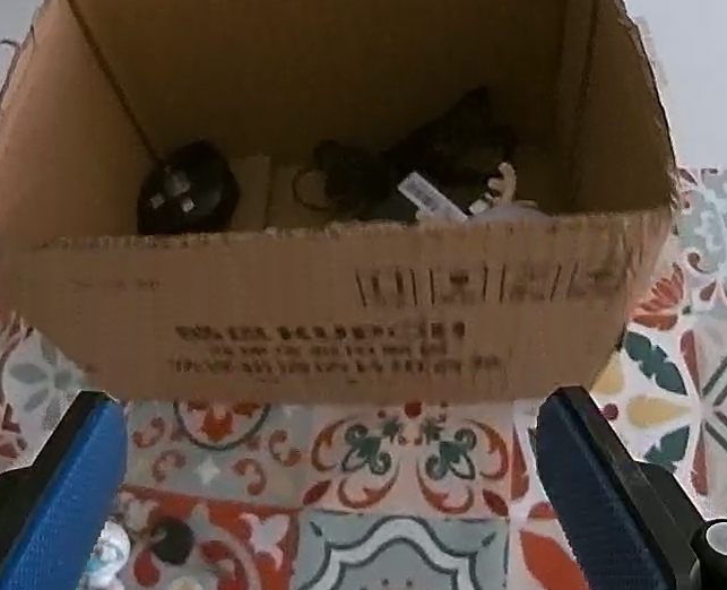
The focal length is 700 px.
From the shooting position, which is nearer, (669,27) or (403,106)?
(403,106)

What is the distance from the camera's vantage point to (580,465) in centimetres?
9.7

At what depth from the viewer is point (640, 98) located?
0.207 metres

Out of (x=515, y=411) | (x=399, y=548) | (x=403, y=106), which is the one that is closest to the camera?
(x=399, y=548)

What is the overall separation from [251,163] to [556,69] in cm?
17.3

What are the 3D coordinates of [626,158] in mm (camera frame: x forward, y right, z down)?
(230, 93, -46)

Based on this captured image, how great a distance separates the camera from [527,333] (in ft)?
0.785

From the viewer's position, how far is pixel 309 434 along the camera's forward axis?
1.053 feet

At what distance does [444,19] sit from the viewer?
0.290 meters

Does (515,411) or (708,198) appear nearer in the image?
(515,411)

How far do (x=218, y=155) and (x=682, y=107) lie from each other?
278 mm

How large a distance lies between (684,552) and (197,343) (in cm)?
21.0

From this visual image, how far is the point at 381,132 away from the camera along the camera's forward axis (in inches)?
14.15

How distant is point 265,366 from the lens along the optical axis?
0.278 m

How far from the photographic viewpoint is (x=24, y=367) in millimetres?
353

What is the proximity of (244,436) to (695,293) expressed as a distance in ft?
0.769

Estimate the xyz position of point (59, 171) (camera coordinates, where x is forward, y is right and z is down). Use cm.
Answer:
(27.9, -13.2, -5.2)

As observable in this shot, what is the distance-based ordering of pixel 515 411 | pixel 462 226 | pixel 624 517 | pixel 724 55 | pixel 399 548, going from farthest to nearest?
pixel 724 55 → pixel 515 411 → pixel 399 548 → pixel 462 226 → pixel 624 517

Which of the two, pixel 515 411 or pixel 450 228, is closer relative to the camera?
pixel 450 228

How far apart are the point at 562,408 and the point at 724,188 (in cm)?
31.1

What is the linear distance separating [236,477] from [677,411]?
0.207 meters

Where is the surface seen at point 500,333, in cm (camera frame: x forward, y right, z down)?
(24.0, 4.8, 1.4)

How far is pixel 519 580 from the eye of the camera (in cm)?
27.7
